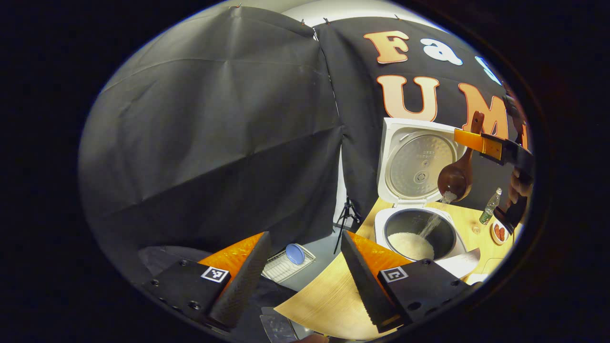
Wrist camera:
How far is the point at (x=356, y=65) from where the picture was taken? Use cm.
About 67.2 cm from the camera.

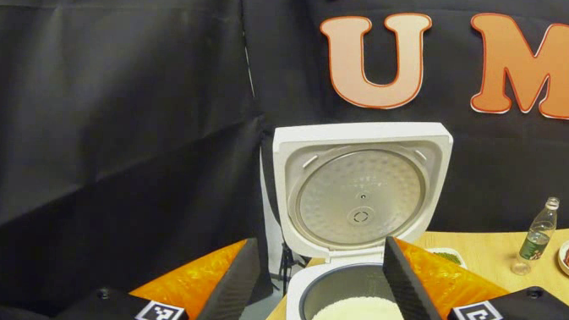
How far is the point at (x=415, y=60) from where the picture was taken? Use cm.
About 63.9 cm from the camera.

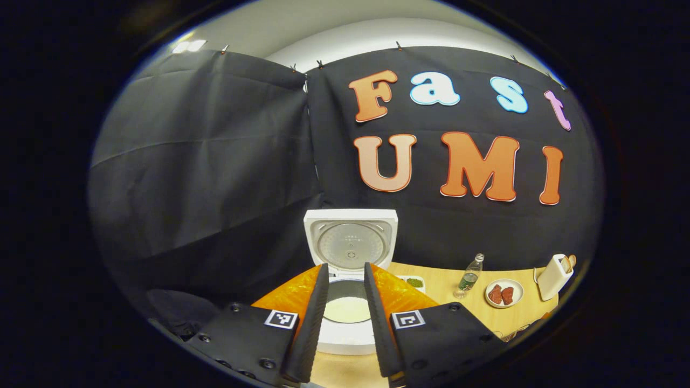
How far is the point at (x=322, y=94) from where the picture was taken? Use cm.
About 95.9 cm from the camera.

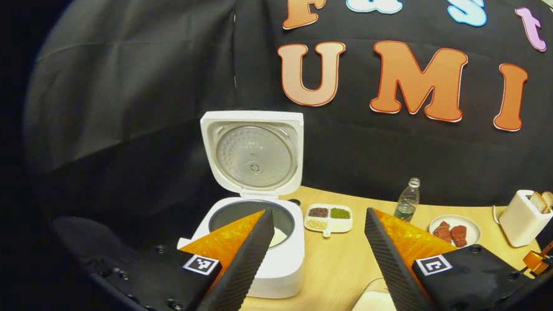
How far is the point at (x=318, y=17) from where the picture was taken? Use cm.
About 65.3 cm from the camera.

